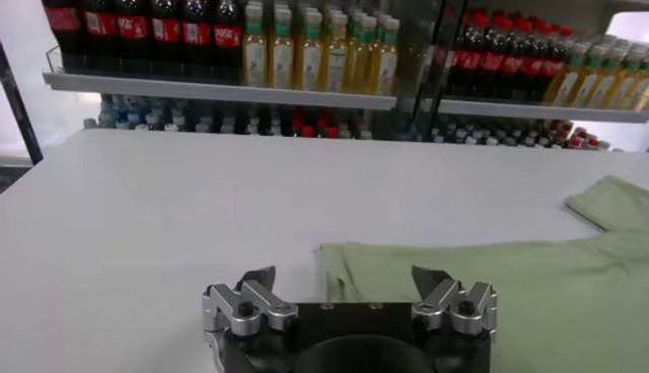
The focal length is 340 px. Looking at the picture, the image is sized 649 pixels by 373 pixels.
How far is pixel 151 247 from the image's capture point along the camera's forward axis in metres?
0.274

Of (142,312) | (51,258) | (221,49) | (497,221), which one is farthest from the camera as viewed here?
(221,49)

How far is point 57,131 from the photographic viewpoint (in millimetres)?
1364

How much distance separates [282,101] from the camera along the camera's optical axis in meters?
0.905

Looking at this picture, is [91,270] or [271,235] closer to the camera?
[91,270]

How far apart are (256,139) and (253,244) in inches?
8.42

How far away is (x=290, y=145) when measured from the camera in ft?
1.515

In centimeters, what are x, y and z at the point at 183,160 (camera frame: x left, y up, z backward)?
(16.7, 3.7, -39.4)

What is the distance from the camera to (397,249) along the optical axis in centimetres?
30.8

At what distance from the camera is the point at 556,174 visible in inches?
19.41

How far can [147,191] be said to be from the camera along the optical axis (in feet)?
1.106

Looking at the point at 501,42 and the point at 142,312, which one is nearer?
the point at 142,312

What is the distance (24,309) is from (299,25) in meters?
0.833

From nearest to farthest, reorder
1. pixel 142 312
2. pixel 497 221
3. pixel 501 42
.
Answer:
1. pixel 142 312
2. pixel 497 221
3. pixel 501 42

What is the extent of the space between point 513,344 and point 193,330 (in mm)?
224

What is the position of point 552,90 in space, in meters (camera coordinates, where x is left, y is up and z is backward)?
(-0.744, 0.331, -1.084)

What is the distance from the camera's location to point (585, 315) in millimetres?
270

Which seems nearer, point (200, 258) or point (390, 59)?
point (200, 258)

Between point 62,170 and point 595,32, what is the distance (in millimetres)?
1829

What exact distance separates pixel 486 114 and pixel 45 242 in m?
1.106

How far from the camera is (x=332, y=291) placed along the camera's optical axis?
0.853 feet

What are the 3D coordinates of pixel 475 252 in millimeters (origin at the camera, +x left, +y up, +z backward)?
(-144, -58, -318)

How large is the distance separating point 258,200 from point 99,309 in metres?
0.166
